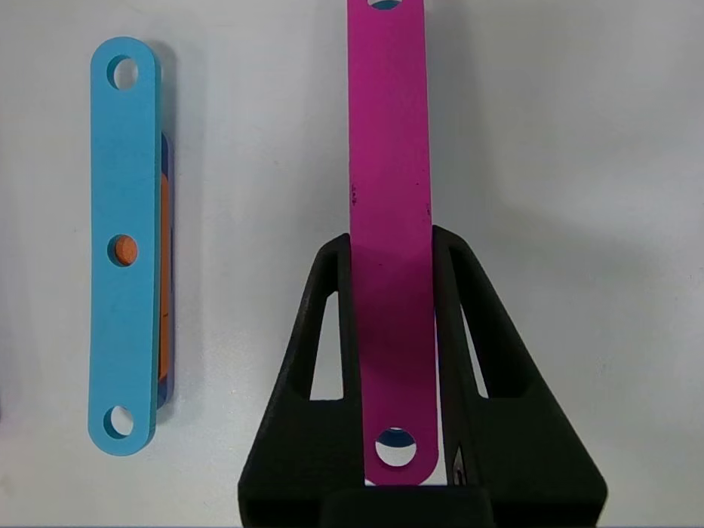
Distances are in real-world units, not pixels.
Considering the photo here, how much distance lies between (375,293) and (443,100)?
0.06m

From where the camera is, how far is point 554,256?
134mm

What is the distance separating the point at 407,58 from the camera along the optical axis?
0.394 ft

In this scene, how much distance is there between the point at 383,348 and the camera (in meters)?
0.12

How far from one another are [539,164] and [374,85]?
0.05 m

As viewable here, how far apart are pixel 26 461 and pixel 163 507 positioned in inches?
1.99

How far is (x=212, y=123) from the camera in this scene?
0.15 meters

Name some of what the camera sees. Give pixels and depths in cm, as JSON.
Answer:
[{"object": "pink strip", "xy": [391, 218], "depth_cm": 12.1}]

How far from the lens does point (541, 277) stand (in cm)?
13.5

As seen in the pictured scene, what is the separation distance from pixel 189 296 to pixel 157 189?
0.109ft

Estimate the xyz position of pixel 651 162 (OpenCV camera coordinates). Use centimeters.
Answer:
(7.9, -2.7, 13.0)

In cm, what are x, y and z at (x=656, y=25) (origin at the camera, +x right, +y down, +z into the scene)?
(8.0, -6.3, 12.9)

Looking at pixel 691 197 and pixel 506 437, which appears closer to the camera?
pixel 506 437

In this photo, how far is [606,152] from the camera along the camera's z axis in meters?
0.13

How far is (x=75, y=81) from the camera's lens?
0.502ft

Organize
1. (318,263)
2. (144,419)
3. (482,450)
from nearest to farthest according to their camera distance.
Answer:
(482,450) → (318,263) → (144,419)

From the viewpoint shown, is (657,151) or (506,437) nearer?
(506,437)

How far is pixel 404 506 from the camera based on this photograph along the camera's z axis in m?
0.06
